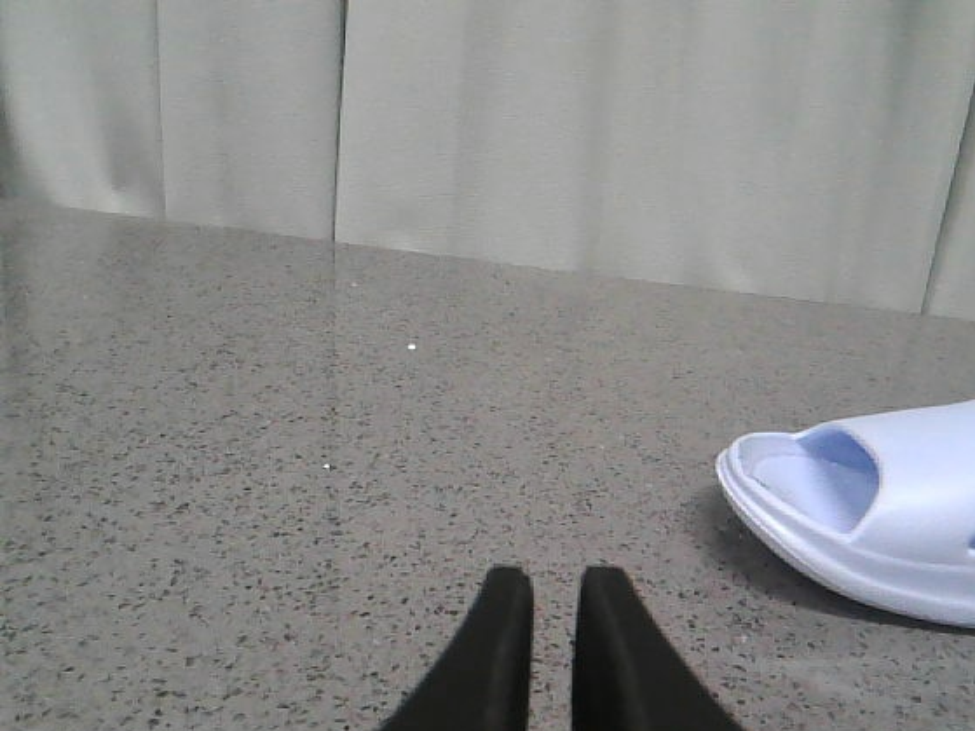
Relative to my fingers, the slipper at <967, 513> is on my right.
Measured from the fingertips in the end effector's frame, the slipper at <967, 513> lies 0.131 m to the right, 0.062 m down and 0.142 m forward.
